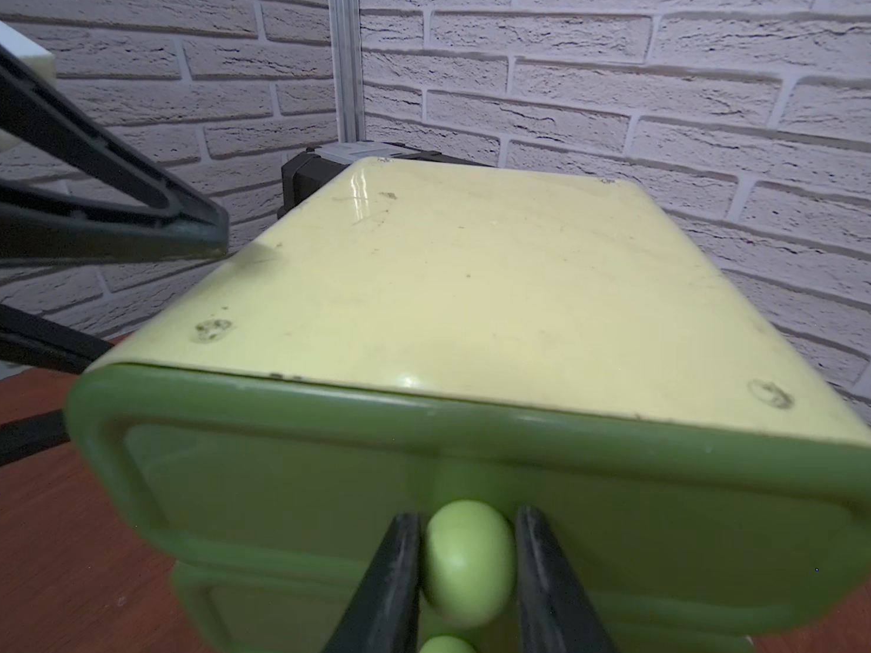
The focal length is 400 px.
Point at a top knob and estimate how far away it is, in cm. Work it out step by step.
Location: (466, 563)
Endpoints: (424, 565), (515, 565)
Size in the image = 515 - 424 = 91 px
Physical size ≈ 1.8 cm
Depth = focal length * physical size / size in the image = 400 * 1.8 / 91 = 7.9 cm
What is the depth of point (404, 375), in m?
0.084
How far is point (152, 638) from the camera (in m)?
0.221
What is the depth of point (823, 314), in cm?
42.7
